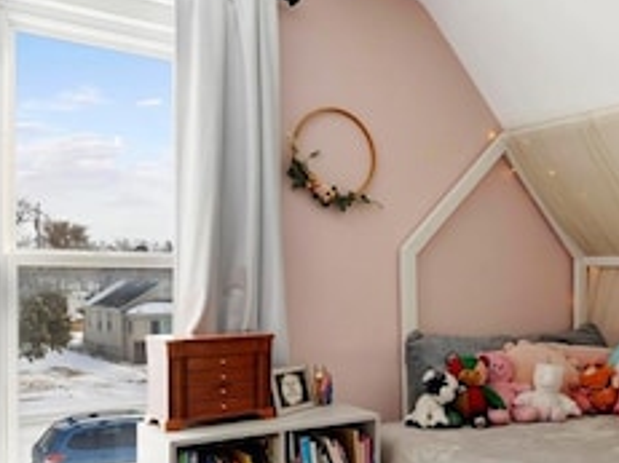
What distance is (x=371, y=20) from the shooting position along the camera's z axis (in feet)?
10.7

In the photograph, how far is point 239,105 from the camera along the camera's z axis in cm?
286

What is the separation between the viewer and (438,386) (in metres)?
2.87

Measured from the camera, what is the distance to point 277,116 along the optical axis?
9.55 feet

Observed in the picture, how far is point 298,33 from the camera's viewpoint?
3.10 m

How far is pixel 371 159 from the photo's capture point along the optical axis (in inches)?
126

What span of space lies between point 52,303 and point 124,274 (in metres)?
0.25

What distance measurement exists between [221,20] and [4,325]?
48.6 inches

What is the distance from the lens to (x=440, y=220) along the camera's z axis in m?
3.28

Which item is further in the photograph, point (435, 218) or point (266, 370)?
point (435, 218)

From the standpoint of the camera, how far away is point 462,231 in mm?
3401

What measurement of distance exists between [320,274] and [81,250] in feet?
2.72

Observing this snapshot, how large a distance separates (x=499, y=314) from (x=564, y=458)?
4.18 ft

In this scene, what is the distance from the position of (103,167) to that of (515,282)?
5.91ft

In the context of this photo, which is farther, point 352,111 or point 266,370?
point 352,111

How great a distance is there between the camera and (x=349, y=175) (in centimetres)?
317

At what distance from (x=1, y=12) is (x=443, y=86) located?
1.65m

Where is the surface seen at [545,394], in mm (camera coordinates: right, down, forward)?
(934, 647, 2835)

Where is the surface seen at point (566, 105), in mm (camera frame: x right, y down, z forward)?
(1101, -543, 3132)

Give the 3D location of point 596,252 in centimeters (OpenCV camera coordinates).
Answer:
(143, 10, 356)
